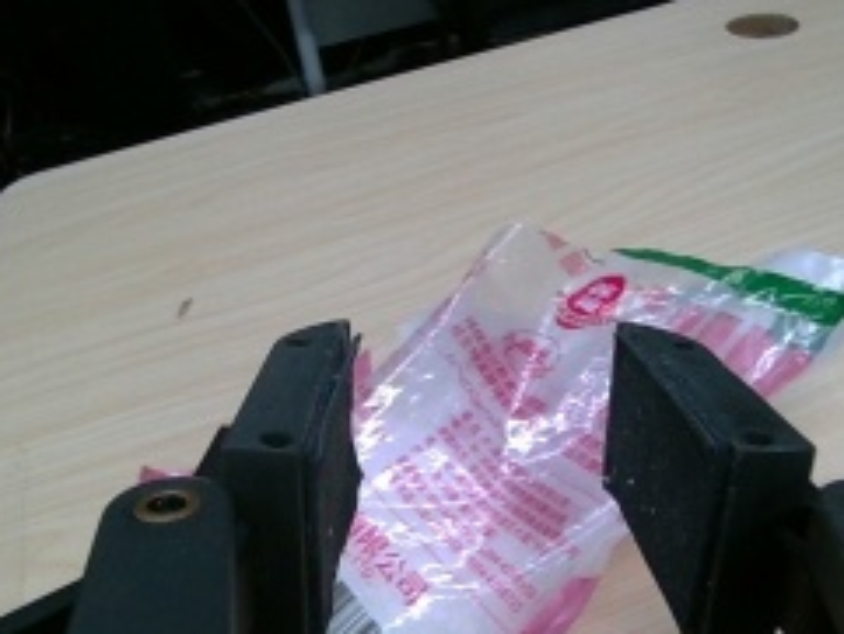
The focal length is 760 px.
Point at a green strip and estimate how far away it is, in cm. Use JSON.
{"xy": [779, 288], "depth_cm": 23.5}
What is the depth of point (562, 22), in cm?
121.5
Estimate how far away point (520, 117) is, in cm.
48.7
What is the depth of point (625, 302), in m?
0.256
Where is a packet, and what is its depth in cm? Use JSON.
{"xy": [485, 534], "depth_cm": 21.2}
